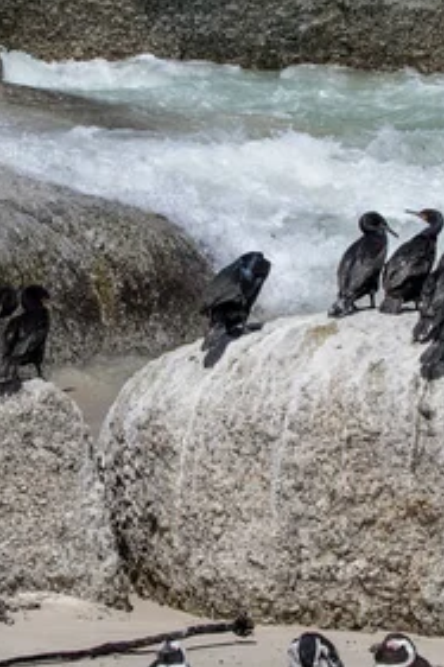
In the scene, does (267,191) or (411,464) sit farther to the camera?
(267,191)

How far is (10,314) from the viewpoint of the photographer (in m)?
23.1

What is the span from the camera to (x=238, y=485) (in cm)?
2180

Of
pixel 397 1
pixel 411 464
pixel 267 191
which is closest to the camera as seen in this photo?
pixel 411 464

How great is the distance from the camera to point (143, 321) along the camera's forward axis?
99.8 ft

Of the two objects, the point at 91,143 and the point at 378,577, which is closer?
the point at 378,577

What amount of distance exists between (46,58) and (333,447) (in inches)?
735

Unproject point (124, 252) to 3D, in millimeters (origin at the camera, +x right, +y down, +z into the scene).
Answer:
(-516, -428, 30666)

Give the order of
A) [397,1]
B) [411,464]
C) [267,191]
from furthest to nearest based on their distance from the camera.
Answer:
1. [397,1]
2. [267,191]
3. [411,464]

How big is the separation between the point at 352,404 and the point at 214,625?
98 cm

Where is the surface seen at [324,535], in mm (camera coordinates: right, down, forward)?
(380, 752, 21568)

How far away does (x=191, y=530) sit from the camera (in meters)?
22.0

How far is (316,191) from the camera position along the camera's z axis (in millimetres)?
33904

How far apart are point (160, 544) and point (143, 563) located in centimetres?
26

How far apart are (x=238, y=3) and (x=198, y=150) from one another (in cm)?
580

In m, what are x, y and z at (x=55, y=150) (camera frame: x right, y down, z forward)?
(-0.95, -1.04, 32.98)

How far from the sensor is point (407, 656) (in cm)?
1843

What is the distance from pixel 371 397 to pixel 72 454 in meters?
1.28

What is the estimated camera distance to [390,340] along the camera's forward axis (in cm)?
2203

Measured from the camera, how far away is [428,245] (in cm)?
2318

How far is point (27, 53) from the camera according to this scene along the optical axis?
1576 inches

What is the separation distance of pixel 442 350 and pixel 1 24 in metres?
18.7

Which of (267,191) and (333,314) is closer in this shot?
(333,314)
